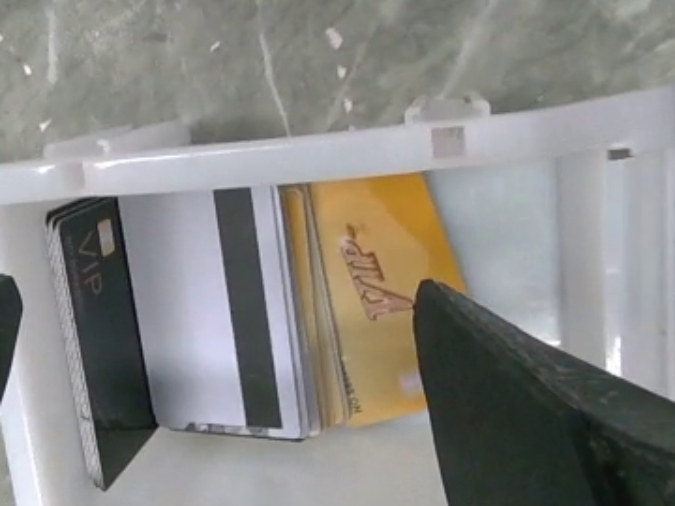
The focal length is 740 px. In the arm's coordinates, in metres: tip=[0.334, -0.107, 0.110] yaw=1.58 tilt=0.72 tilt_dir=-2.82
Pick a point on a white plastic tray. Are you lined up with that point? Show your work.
White plastic tray: at (555, 201)
Where the gripper would land if it went straight down: (329, 211)
Gap right in the image ≈ 0.069 m
Gap up in the image ≈ 0.005 m
Image right, in the arm's axes = (cos(yaw), sin(yaw)) = (cos(1.58), sin(1.58)) = (-0.009, 1.000)
Image up, in the arm's axes = (-sin(yaw), cos(yaw)) = (-1.000, -0.009)
Move = gap right × image right + gap up × image up = 0.069 × (-0.009, 1.000) + 0.005 × (-1.000, -0.009) = (-0.006, 0.069) m
Goal = tip + move = (0.334, -0.107) + (-0.006, 0.069) = (0.328, -0.038) m
Length of the move = √((-0.006)² + 0.069²) = 0.069 m
Lined up (within 0.02 m)? 0.069 ≥ 0.02, so no
